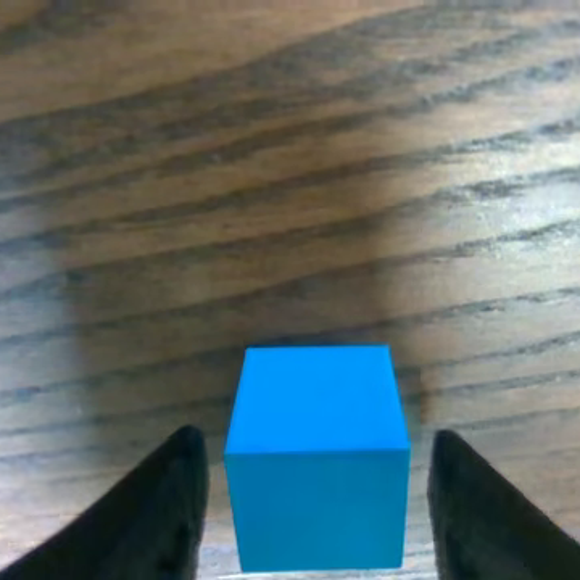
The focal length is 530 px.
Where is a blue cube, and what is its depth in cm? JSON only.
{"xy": [319, 445], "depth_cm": 7.5}
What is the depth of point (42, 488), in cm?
10.8
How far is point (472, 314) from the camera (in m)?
0.091
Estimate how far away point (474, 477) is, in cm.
7.5
